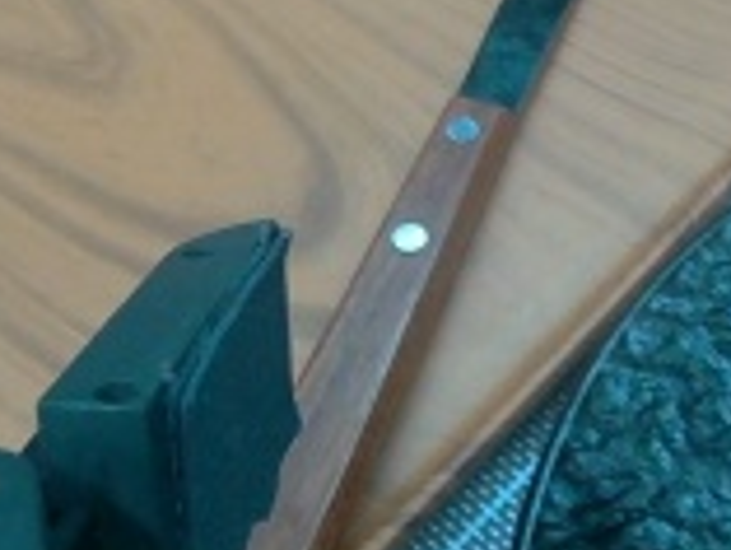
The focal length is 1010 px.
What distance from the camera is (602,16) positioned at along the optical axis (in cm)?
21.2

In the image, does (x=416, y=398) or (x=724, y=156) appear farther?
(x=724, y=156)

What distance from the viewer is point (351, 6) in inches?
8.85

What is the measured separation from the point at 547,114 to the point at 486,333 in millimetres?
53

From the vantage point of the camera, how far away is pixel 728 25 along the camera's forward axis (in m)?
0.205

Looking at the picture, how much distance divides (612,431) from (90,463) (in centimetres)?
7.9

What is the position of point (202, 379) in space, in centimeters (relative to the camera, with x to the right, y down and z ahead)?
(-1.2, 0.8, 8.0)

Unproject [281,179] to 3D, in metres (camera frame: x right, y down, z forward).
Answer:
(-0.015, -0.018, 0.196)

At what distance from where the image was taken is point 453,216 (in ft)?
0.564

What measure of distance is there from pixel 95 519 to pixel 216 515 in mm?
10

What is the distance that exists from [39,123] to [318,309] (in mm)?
78

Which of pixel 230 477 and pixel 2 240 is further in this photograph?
pixel 2 240

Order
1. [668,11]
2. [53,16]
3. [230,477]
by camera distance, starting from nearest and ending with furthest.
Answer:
[230,477]
[668,11]
[53,16]

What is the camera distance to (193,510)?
0.256ft

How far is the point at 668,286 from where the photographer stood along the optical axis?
145 millimetres

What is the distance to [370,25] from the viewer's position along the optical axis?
22.0 cm

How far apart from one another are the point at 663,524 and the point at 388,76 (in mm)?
115

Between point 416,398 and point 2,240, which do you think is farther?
point 2,240

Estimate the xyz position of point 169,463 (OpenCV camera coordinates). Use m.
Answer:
(-0.014, 0.014, 0.077)

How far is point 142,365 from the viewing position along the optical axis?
8.0 centimetres

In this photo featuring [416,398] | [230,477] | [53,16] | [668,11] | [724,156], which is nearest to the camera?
[230,477]

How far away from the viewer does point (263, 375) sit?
95mm
